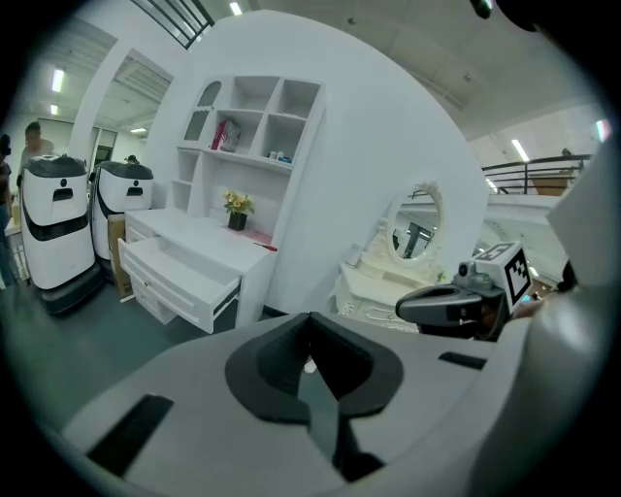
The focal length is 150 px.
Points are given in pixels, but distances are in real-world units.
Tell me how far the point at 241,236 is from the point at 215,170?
0.653m

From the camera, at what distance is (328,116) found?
0.918 m

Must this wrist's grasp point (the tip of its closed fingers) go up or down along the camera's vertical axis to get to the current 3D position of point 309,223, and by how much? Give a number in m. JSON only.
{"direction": "up", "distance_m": 0.223}

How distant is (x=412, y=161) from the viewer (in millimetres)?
947

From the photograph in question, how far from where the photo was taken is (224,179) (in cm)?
107.1

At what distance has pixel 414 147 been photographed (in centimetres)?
91.5

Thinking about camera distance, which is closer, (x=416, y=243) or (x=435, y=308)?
(x=435, y=308)

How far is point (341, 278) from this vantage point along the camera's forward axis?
1.061 metres

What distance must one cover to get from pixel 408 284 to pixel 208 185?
1847 millimetres

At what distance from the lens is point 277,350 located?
65 millimetres

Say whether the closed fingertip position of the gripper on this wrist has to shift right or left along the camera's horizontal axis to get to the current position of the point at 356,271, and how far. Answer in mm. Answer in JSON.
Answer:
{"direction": "right", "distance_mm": 338}

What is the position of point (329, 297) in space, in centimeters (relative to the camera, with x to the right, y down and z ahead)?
(15.8, 41.9, 113.5)

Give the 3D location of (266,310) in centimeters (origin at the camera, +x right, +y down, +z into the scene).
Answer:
(-42.4, 63.2, 133.2)

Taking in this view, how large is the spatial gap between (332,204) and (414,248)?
79.1 centimetres

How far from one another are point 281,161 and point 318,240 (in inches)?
24.55

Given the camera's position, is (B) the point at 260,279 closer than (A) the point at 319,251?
Yes

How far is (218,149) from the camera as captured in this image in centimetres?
85.9

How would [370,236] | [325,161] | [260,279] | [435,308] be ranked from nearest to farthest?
[435,308], [260,279], [325,161], [370,236]

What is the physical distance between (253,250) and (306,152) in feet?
2.419

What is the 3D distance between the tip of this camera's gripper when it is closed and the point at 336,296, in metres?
1.012

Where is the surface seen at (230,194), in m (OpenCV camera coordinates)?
(-0.493, -0.318, 0.820)

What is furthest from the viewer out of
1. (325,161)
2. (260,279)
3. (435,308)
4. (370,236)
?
(370,236)

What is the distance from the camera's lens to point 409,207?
1.010 meters

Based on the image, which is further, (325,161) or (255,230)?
(255,230)

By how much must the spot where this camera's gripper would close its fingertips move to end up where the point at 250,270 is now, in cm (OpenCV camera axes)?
(-27.5, 5.9, 52.3)

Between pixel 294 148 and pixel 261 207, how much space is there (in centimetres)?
52.1

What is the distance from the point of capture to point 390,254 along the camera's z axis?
3.505 ft
